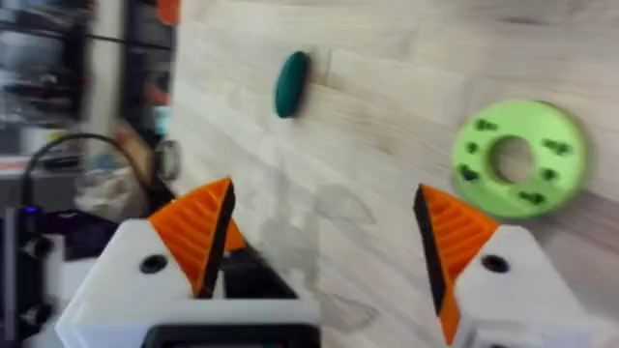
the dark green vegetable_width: 3.3 centimetres
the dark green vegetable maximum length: 8.9 centimetres
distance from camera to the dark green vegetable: 45.8 centimetres
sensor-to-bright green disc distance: 24.7 centimetres
